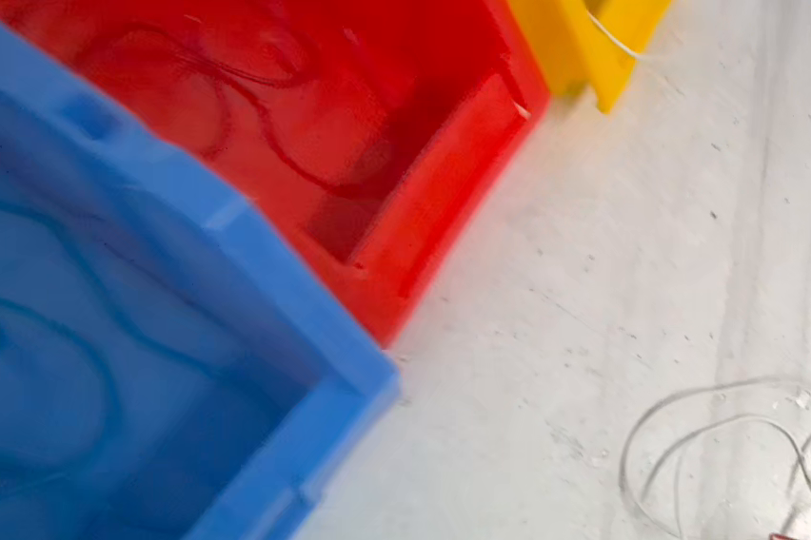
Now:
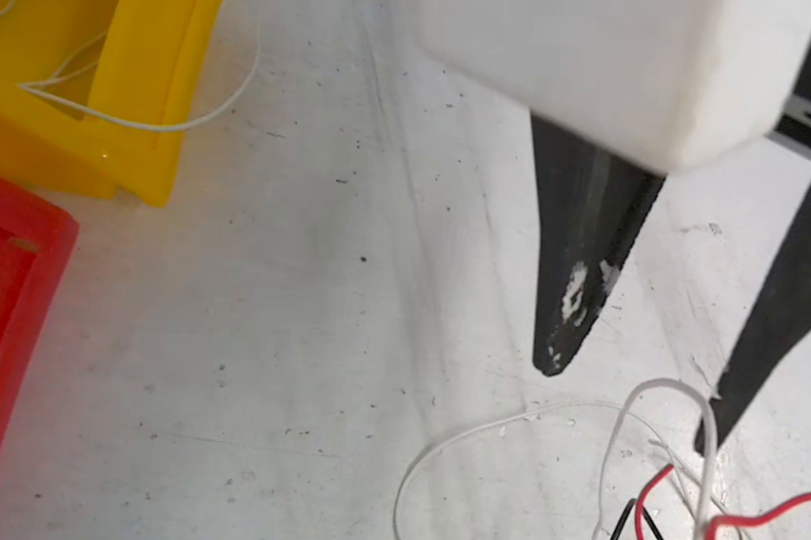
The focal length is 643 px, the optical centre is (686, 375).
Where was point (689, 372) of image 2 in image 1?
out of view
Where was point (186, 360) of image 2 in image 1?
[568, 241]
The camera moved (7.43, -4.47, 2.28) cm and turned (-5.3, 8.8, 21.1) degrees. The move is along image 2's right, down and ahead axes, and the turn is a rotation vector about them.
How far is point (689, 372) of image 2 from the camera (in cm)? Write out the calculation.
Match in image 1: out of view, so can't triangulate
Depth by eye ≈ 33.1 cm
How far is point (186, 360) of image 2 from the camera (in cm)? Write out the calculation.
Match in image 1: (568, 241)
Lens distortion: small
Corrected for the turn = (568, 241) rotated by (5.3, -8.8, -21.1) degrees = (405, 245)
Parallax in x = 405 − 186 = 219 px
Pixels from centre = 405 − 686 = -281 px
Depth = (focal length × move right − pixels from centre × move ahead) ÷ parallax = (643 × 7.43 − (-281) × 2.28) ÷ 219 = (4777.49 − (-640.68)) ÷ 219 = 5418.17 ÷ 219 = 24.7 cm
